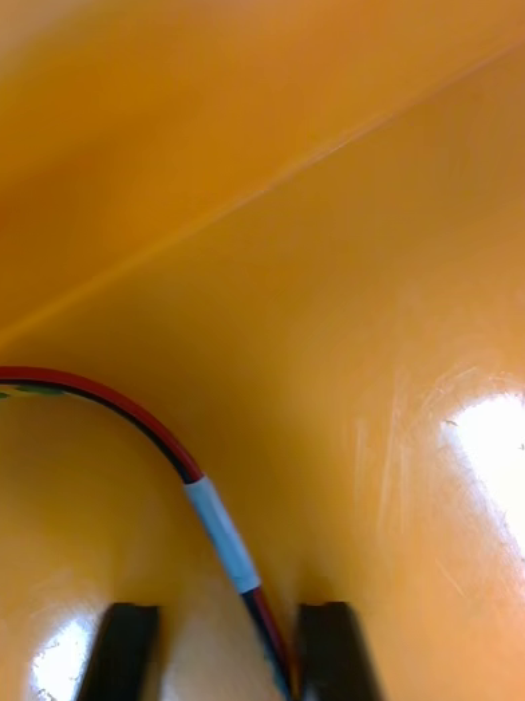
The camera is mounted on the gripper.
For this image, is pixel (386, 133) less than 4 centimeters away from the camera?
no
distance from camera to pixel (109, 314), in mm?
Its depth is about 92 millimeters.
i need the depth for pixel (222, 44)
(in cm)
Around 8.8 centimeters.
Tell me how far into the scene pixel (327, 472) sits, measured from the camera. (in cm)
Around 9.9 centimeters.
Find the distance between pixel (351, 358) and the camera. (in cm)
It's roughly 9.6 centimeters from the lens.
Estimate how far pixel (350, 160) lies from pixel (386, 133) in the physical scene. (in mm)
7 millimeters or so.
